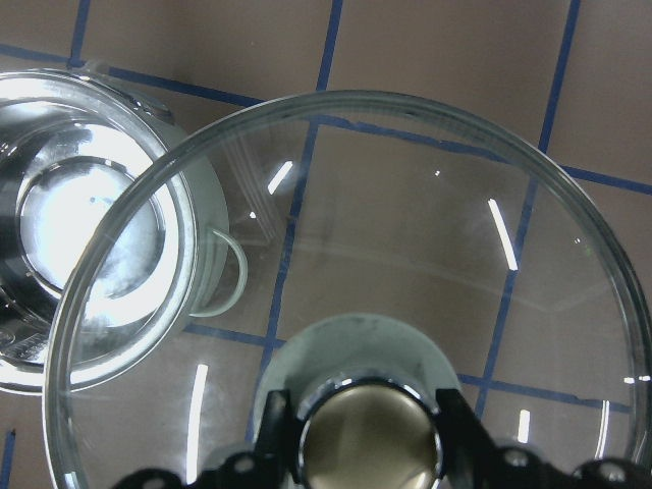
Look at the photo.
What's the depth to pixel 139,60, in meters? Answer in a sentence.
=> Pixel 139,60 has a depth from the camera of 0.460 m.
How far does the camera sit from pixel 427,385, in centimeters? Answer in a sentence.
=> In this image, the depth of pixel 427,385 is roughly 15.3 cm.
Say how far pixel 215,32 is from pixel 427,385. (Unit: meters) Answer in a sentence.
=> Pixel 215,32 and pixel 427,385 sit about 0.423 m from each other.
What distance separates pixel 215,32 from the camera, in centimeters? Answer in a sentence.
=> Relative to the camera, pixel 215,32 sits at a depth of 46.0 cm.
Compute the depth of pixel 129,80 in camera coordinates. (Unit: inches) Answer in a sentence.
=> The estimated depth of pixel 129,80 from the camera is 18.1 in.
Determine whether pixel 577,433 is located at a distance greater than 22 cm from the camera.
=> Yep
